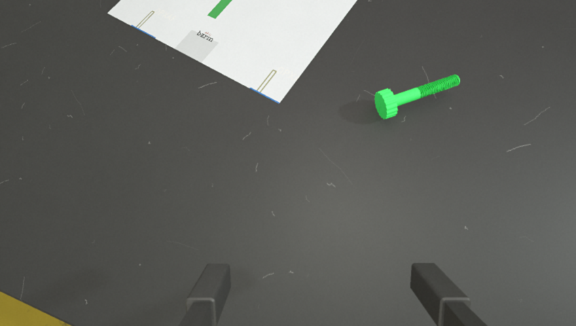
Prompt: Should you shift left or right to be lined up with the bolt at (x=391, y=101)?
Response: From what I can see, right.

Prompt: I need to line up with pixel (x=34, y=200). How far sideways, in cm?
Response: For pixel (x=34, y=200): 20.7 centimetres to the left.

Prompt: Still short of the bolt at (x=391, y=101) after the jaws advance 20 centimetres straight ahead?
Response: nope

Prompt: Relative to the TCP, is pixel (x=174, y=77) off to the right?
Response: nope

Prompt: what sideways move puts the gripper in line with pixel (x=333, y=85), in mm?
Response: 20 millimetres to the right, roughly.

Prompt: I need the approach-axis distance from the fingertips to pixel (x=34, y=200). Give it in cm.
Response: Estimated 9.9 centimetres.

